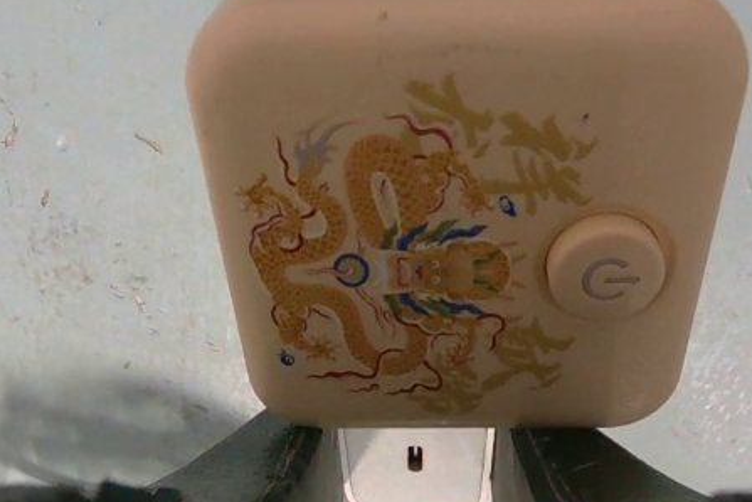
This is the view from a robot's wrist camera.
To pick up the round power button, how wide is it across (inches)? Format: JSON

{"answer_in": 0.5}

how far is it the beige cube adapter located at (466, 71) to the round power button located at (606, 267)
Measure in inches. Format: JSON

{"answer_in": 1.0}

